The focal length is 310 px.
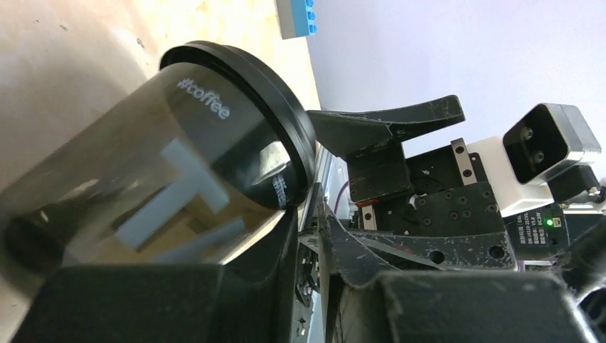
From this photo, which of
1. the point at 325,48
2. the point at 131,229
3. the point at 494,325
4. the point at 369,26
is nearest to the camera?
the point at 494,325

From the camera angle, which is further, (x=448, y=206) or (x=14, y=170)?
(x=448, y=206)

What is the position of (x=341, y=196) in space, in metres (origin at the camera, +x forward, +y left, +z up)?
(0.710, -0.076, -0.056)

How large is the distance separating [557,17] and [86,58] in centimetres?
64.7

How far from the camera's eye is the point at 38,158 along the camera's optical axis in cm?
12.4

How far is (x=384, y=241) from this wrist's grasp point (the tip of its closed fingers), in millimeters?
59

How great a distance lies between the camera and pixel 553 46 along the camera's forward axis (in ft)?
1.711

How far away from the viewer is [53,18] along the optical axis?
0.132m

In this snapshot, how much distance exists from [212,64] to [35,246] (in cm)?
8.2

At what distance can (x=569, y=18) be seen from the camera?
491 millimetres

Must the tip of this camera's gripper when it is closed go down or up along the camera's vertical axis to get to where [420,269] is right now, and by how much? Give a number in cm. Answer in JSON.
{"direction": "down", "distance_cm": 3.9}

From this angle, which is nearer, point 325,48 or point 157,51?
point 157,51

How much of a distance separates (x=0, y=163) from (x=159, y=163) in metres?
0.065

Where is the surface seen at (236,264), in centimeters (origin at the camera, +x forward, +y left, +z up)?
(7.9, 1.8, -2.4)

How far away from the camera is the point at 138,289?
1.27 inches

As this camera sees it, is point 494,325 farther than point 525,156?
No

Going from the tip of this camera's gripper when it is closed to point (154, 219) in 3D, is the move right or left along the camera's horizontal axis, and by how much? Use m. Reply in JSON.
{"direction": "left", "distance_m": 0.051}

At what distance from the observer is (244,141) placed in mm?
111

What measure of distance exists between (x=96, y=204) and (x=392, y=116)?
0.191 metres

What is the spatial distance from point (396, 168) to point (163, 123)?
184 mm

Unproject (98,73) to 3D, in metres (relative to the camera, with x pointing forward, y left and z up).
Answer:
(0.151, 0.104, 0.048)

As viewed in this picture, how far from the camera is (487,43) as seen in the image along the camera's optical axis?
0.540m

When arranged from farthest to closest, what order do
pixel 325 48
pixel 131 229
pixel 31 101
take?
pixel 325 48, pixel 31 101, pixel 131 229

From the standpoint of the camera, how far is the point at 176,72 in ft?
0.380

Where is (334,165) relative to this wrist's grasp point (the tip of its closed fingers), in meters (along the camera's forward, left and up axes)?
(0.530, -0.059, 0.033)

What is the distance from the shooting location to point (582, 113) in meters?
0.585

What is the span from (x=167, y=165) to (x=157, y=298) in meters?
0.076
